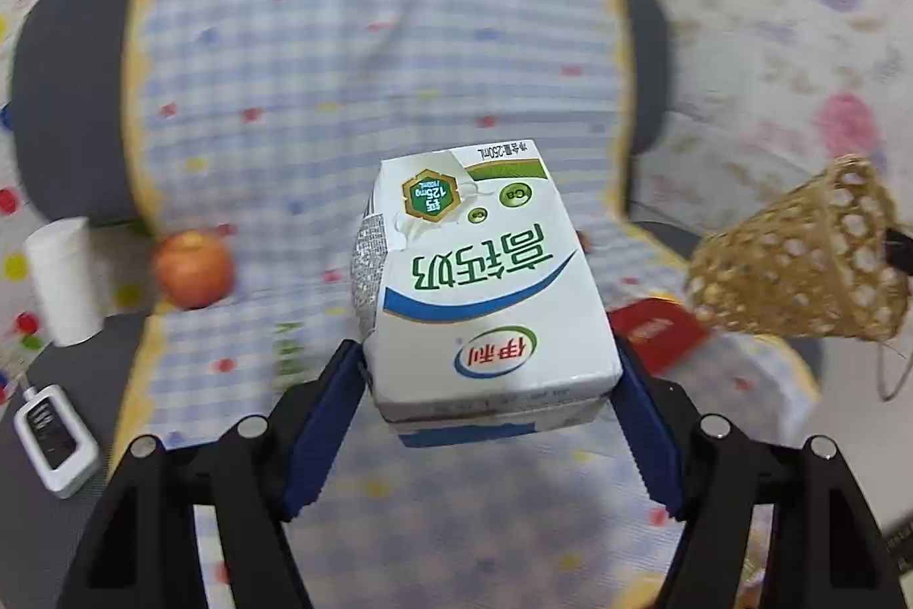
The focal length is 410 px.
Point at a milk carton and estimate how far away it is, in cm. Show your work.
Location: (478, 288)
Edges: (357, 312), (591, 274)
Size in pixels = sqrt((591 - 357)**2 + (312 - 274)**2) = 237 px
True size ~ 6.5 cm
Distance = focal length * true size / size in pixels = 410 * 6.5 / 237 = 11.2 cm
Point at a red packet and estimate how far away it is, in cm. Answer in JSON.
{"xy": [657, 334], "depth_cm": 32.2}
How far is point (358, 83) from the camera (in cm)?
34.0
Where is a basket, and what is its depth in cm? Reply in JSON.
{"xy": [796, 262], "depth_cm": 13.7}
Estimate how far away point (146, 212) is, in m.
0.29
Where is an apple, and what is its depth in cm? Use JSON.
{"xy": [193, 268], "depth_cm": 29.7}
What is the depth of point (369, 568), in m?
0.15
